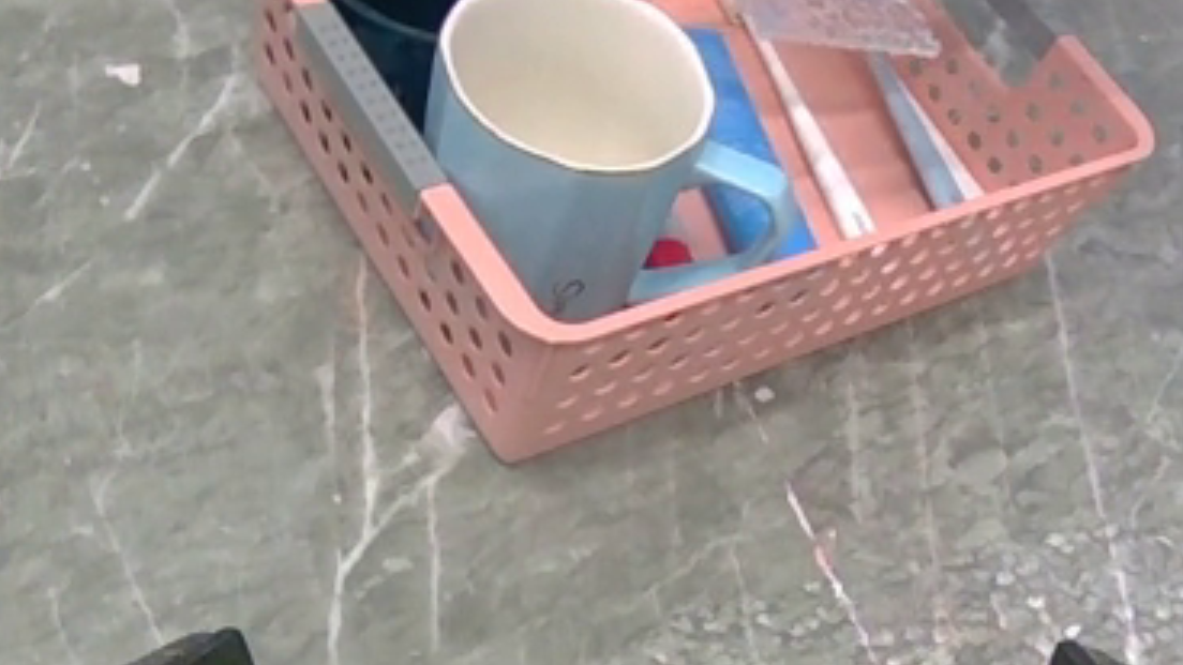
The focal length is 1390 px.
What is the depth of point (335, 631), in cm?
41.6
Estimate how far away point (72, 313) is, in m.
0.44
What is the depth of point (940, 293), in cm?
55.5
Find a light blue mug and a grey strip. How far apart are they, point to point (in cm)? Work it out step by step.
Light blue mug: pixel (567, 88), depth ~ 43.0 cm
Grey strip: pixel (368, 110), depth ~ 41.7 cm
Gap across the image ~ 6.0 cm
Depth gap = 43.0 - 41.7 = 1.3 cm
Distance = sqrt(gap across the image**2 + depth gap**2) = sqrt(6.0**2 + 1.3**2) = 6.1 cm
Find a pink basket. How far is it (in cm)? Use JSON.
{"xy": [557, 383], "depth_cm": 42.5}
